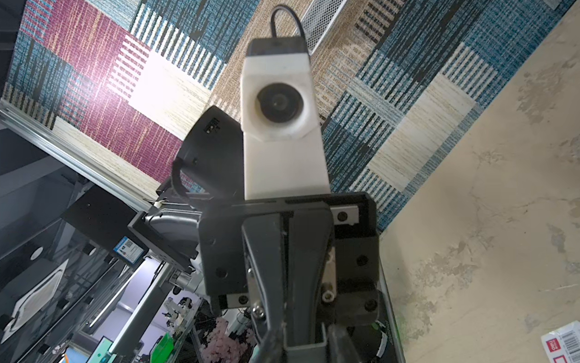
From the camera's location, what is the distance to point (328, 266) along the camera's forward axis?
16.1cm

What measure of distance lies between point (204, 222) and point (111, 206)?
33.90 inches

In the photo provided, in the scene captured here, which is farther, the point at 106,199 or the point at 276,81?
the point at 106,199

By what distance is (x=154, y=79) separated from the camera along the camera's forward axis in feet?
2.394

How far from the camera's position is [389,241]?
67.3cm

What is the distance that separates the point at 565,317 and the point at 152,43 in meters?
0.817

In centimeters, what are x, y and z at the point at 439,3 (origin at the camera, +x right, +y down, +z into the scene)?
(30.6, -34.1, 60.3)

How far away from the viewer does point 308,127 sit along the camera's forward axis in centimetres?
15.5

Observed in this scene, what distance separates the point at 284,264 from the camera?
0.138 m

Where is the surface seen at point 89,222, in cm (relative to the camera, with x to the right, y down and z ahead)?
(-54.3, 10.2, 88.2)

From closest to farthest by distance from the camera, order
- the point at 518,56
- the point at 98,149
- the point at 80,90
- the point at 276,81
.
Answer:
the point at 276,81 → the point at 518,56 → the point at 80,90 → the point at 98,149

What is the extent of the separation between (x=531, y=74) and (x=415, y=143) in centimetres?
25.1

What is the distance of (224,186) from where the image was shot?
0.240 meters

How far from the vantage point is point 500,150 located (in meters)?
0.498

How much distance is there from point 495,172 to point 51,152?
0.996 metres

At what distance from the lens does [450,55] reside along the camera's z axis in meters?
0.635

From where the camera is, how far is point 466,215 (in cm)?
49.5

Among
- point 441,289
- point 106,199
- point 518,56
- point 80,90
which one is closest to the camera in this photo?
point 441,289

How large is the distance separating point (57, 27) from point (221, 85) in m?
0.386

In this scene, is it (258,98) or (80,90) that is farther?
(80,90)

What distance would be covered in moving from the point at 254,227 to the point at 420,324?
1.371ft

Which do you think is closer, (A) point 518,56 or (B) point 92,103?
(A) point 518,56

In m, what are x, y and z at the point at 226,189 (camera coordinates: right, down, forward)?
(-0.048, 0.005, 0.240)
